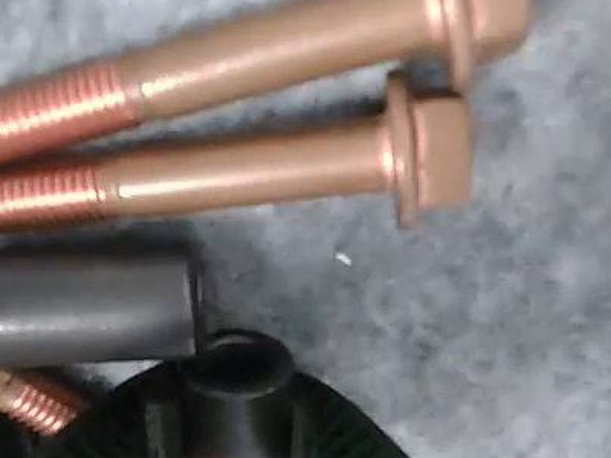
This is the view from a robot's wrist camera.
Relative to the camera, the surface at (x=2, y=394) sits at a depth of 10.5 cm.
For the surface at (x=564, y=312) versus the surface at (x=371, y=124), closer to the camera is the surface at (x=371, y=124).
The picture puts the surface at (x=303, y=295) at a depth of 11.1 cm.
The distance from the camera to the surface at (x=503, y=258) is 10.9 cm.
As far as I can tell, the surface at (x=355, y=194) is 9.4 cm from the camera.
Between the surface at (x=564, y=312) and the surface at (x=303, y=295), the distance is 4.2 cm.
From the viewpoint of this photo, the surface at (x=407, y=209) is 8.9 cm away.
